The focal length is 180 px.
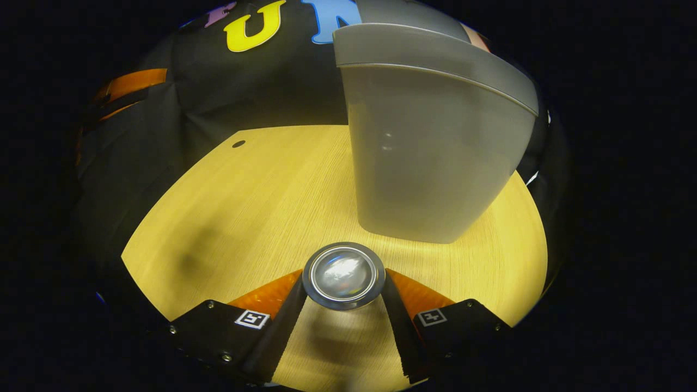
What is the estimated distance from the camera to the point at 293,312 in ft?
0.292

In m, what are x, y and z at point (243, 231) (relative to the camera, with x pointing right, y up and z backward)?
(-0.180, -0.061, -0.259)

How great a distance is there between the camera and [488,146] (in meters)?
0.104

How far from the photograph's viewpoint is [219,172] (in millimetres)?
395

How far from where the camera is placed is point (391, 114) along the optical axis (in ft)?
0.364

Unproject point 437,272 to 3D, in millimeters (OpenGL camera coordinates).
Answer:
(126, -115, -203)

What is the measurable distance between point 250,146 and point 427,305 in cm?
61.1

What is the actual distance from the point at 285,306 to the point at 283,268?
148mm

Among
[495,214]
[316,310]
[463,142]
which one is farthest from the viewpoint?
[495,214]

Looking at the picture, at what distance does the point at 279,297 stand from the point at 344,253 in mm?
58

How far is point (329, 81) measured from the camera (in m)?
0.420

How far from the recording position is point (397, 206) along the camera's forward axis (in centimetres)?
19.1

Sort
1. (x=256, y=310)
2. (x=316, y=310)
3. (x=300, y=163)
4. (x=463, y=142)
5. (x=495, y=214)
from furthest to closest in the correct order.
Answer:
(x=300, y=163) → (x=495, y=214) → (x=316, y=310) → (x=463, y=142) → (x=256, y=310)

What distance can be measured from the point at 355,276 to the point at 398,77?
156 mm

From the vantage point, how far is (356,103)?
0.380 ft

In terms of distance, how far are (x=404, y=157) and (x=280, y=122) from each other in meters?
0.574

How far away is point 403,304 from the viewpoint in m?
0.084

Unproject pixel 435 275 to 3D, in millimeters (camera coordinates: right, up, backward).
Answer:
(123, -118, -200)

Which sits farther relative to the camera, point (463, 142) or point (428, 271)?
point (428, 271)

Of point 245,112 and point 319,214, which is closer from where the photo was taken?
point 319,214

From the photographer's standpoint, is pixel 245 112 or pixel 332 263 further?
pixel 245 112

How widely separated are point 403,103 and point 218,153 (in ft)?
2.086

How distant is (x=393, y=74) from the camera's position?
0.276 feet
